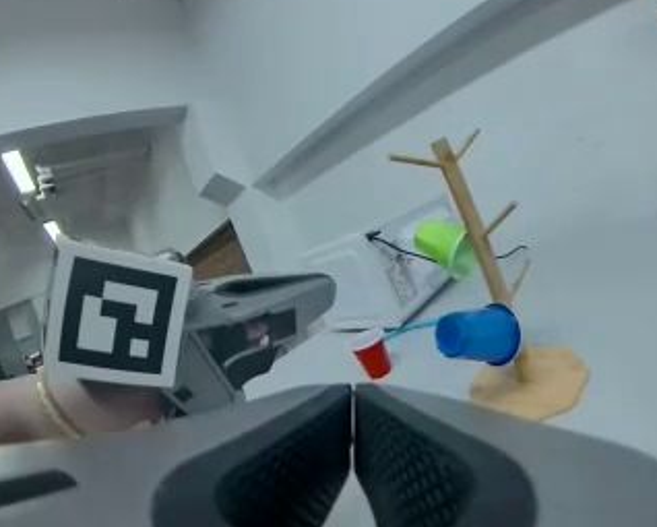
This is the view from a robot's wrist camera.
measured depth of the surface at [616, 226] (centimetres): 65
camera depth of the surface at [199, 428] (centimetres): 8
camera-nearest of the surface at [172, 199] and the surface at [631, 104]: surface at [631, 104]
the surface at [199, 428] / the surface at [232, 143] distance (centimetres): 200
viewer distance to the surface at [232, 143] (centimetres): 183
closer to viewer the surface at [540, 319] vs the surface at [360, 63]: surface at [540, 319]
